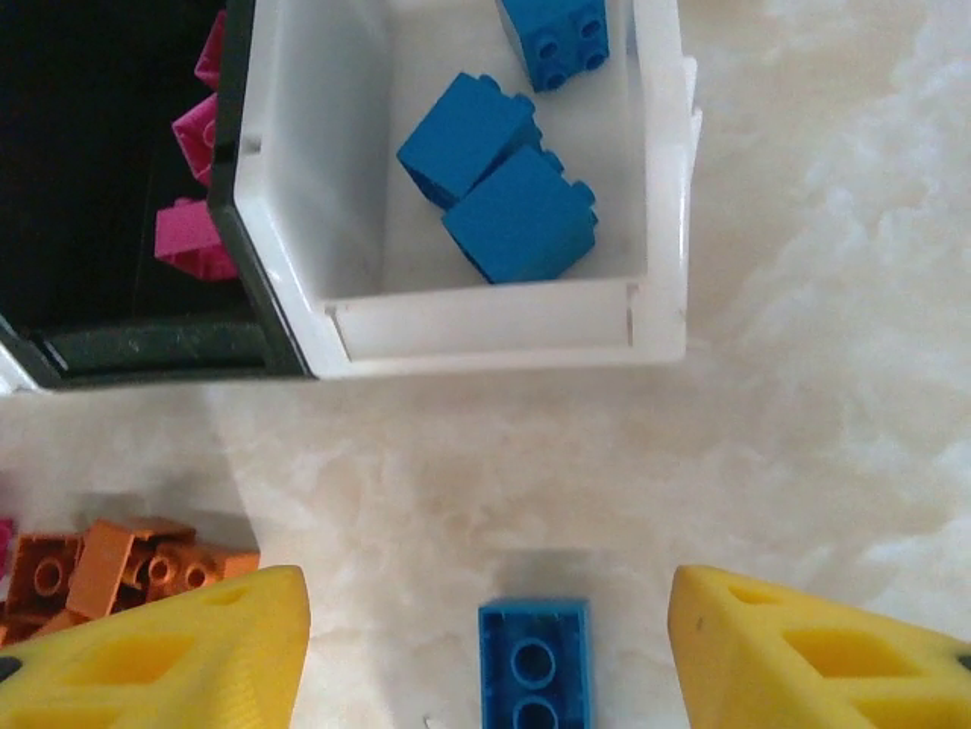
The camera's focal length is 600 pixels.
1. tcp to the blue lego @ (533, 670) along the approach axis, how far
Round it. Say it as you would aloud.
five centimetres
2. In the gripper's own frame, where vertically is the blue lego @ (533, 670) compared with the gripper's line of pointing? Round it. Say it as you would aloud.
down eight centimetres
